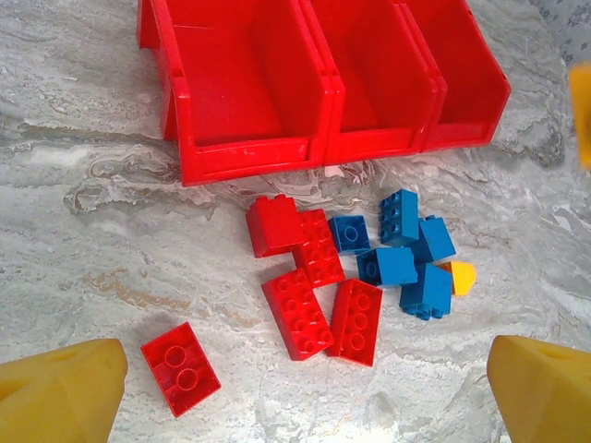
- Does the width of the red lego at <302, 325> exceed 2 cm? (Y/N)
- Y
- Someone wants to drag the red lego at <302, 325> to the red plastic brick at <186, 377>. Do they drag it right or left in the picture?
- left
